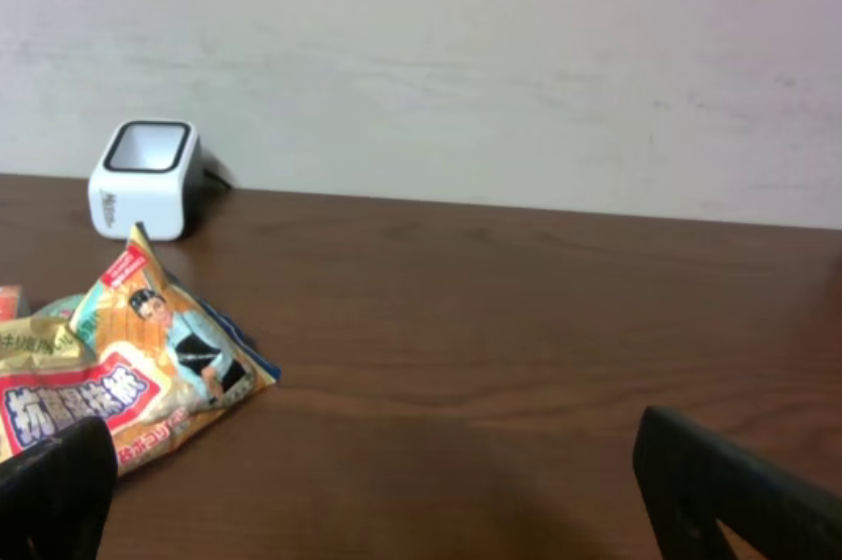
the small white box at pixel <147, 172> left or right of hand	Left.
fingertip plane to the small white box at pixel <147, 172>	40 cm.
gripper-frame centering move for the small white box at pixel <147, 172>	21 cm left / 4 cm down.
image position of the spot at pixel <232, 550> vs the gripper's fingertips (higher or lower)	Lower.
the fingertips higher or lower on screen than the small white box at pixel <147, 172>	Lower.
